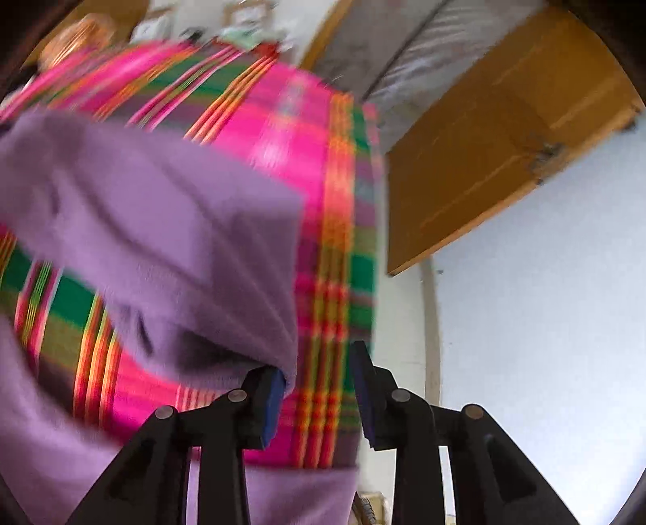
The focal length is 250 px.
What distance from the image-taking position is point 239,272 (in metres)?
0.152

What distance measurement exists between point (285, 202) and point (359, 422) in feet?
0.629

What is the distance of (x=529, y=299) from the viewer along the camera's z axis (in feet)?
2.341

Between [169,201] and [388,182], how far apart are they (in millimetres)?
1574

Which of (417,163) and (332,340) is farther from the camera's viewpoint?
(417,163)

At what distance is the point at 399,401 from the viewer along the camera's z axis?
7.3 cm

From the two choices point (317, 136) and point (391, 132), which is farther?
point (391, 132)

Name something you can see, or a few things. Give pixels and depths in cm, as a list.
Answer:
- wooden door (504, 133): 64.3 cm
- garment (161, 225): 13.8 cm

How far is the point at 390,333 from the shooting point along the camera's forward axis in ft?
3.628

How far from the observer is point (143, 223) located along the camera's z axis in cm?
13.3

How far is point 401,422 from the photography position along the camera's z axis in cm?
6.9

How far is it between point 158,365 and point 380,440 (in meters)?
0.130

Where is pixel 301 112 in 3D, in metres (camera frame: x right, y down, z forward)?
(-0.027, -0.239, 0.286)

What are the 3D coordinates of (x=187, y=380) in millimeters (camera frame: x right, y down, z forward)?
(-81, 59, 126)

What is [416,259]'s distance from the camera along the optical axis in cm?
105.9

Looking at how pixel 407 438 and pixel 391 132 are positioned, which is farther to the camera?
pixel 391 132

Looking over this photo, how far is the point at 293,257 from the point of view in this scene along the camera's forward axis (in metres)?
0.196

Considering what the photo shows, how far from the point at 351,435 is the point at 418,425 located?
0.124 meters
